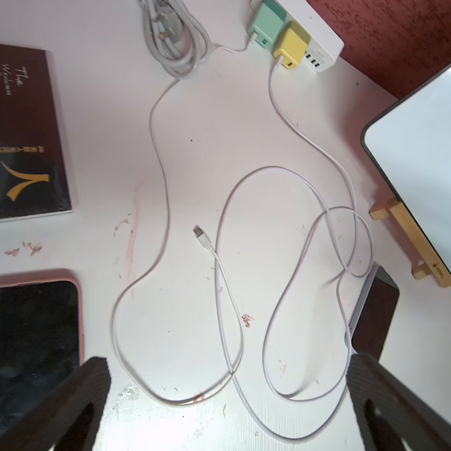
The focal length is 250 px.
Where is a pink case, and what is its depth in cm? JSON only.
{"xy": [23, 351], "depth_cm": 20.4}
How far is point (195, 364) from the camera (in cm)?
27.2
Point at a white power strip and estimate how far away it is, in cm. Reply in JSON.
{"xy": [319, 35], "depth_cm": 39.6}
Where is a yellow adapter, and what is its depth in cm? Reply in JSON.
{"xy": [290, 47], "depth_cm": 38.6}
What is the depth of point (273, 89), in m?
0.40
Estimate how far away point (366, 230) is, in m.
0.46
